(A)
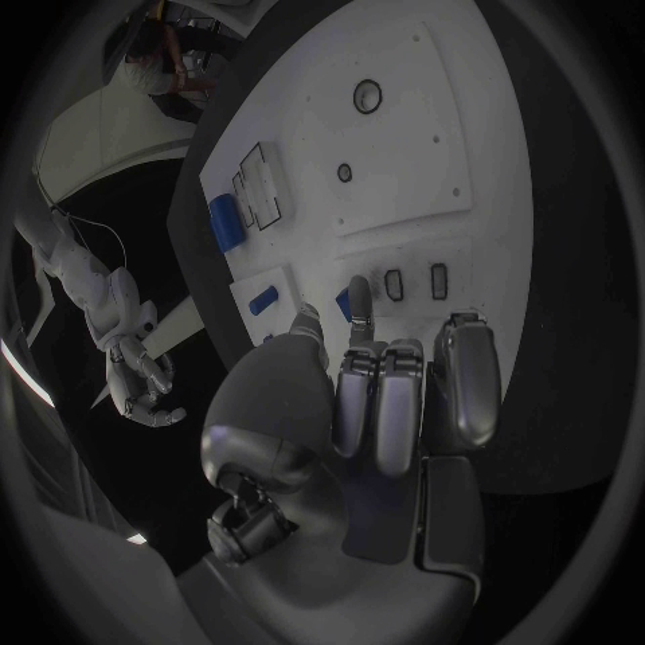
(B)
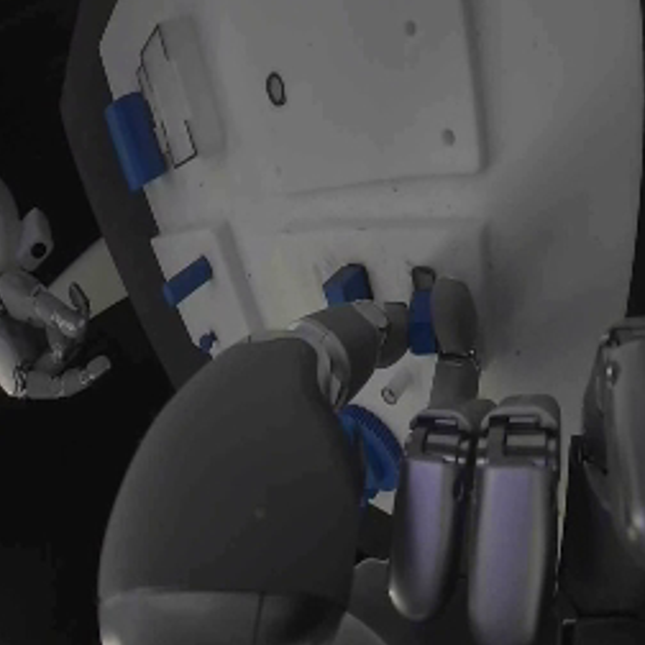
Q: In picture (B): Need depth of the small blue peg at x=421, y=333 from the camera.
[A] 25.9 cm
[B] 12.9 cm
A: B
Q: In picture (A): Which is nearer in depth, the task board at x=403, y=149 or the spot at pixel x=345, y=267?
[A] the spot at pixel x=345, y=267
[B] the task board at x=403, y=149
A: B
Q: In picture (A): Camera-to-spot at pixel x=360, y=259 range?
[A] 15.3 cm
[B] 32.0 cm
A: A
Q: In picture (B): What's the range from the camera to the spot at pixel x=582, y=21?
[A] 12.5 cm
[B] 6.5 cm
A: B
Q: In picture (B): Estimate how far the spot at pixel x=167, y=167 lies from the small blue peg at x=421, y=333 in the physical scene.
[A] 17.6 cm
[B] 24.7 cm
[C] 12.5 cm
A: B
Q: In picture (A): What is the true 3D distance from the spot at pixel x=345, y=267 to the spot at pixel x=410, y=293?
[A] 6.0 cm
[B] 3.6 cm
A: A
